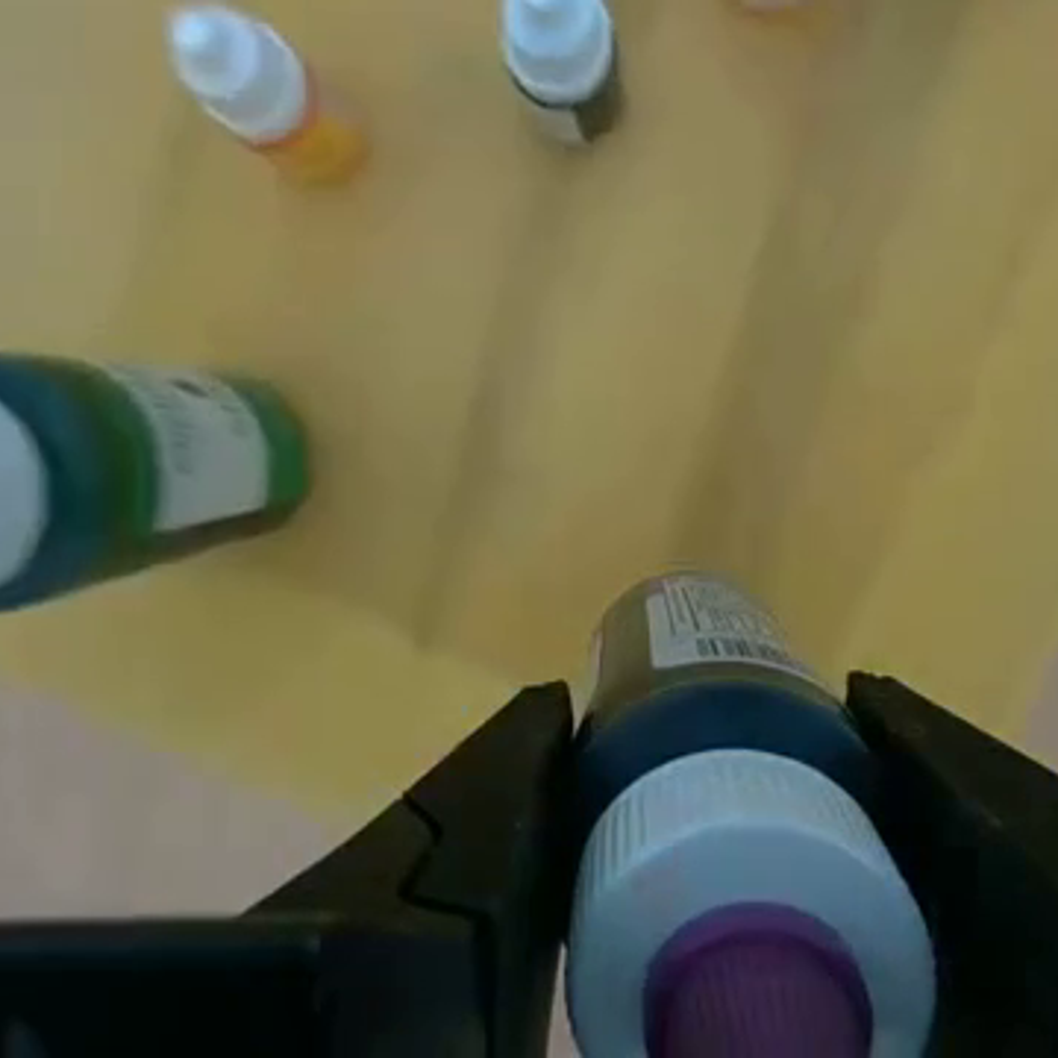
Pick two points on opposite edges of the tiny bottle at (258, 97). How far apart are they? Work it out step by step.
Actual size ≈ 1.7 cm
Edge pixels: (229, 127), (299, 57)
Size in pixels = √((299 - 229)² + (127 - 57)²) = 99 px
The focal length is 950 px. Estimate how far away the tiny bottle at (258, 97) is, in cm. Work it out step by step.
Depth = focal length · actual size / size in pixels = 950 · 1.7 / 99 = 16.3 cm
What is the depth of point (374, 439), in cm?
20.1
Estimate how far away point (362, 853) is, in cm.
6.6
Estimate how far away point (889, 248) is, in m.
0.193
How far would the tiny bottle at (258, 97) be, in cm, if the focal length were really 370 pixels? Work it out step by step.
Depth = focal length · actual size / size in pixels = 370 · 1.7 / 99 = 6.4 cm
